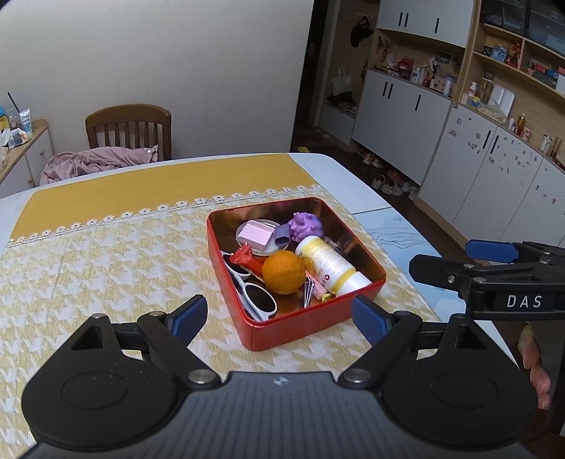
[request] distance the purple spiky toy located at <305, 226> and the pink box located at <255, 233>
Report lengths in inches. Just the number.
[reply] 2.9
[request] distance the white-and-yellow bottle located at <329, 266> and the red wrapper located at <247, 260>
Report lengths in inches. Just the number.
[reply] 4.1
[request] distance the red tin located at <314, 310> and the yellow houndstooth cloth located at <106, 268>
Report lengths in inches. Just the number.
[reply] 11.8
